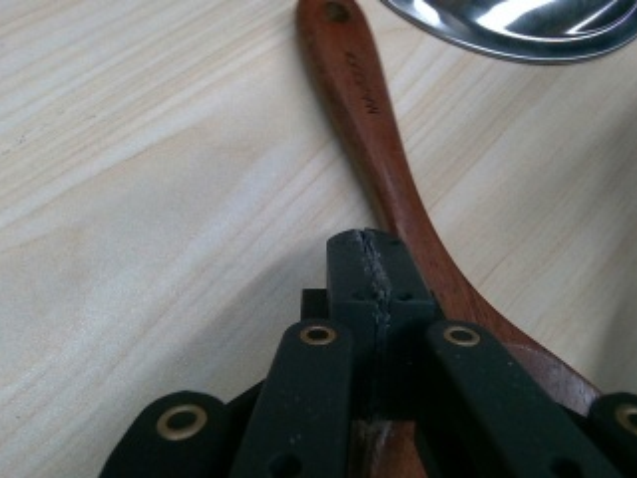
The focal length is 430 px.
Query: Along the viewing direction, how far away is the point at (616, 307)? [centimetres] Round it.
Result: Maybe 13 cm.
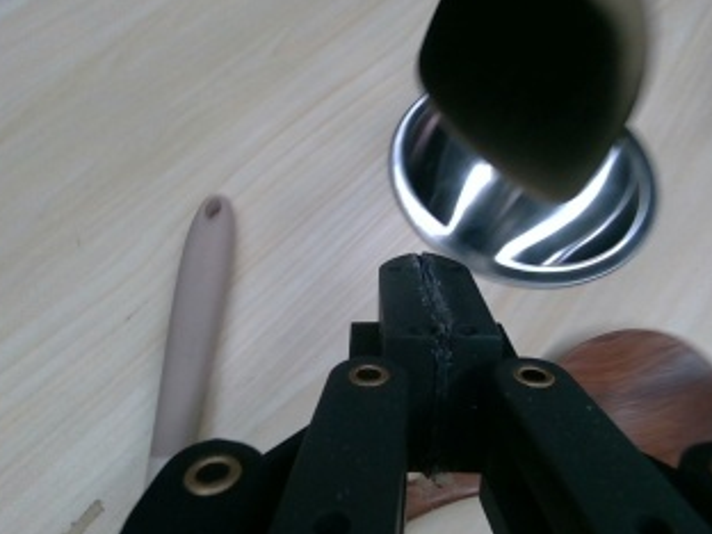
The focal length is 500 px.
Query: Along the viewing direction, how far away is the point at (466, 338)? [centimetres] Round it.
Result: Maybe 8 cm.
